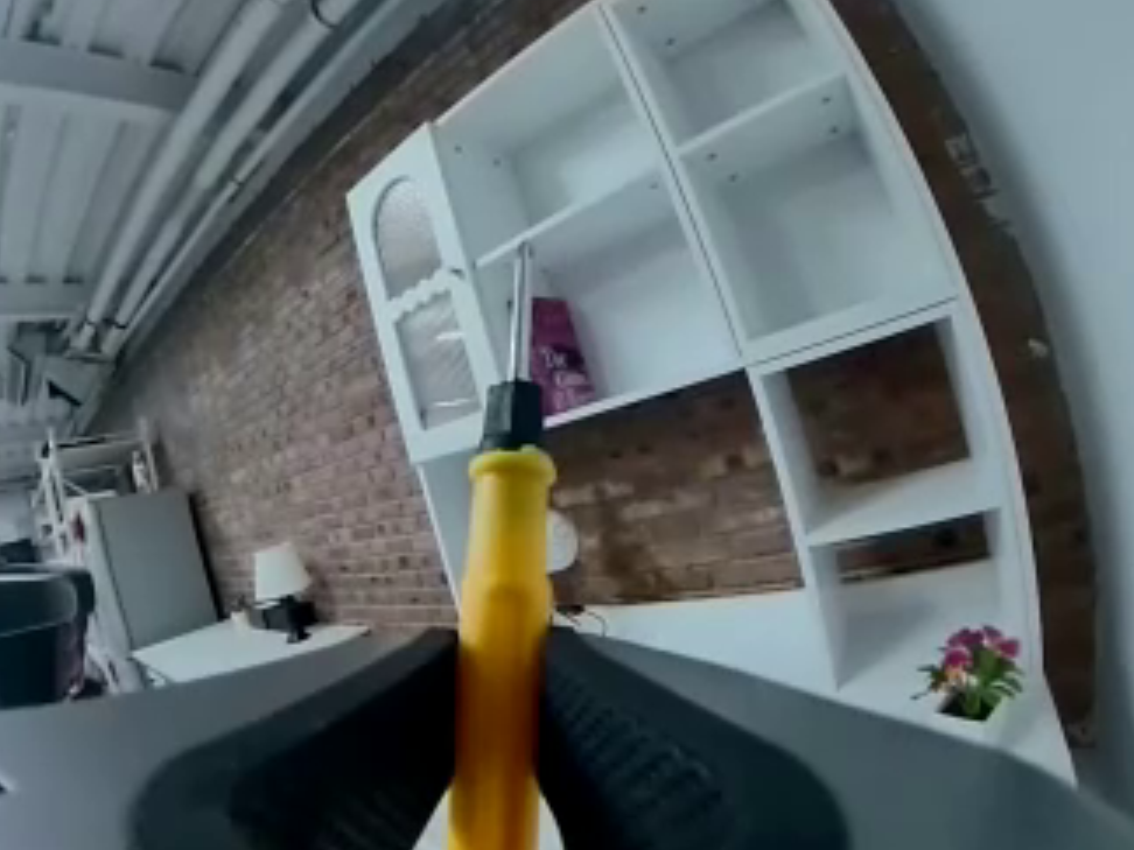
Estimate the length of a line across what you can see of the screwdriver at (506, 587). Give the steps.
Physical size ≈ 2.0 cm
Endpoints: (460, 585), (550, 590)
Apparent size = √((550 − 460)² + (590 − 585)²) = 90 px
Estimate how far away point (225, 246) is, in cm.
233.9
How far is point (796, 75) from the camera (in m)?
0.818
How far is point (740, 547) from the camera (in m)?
1.037
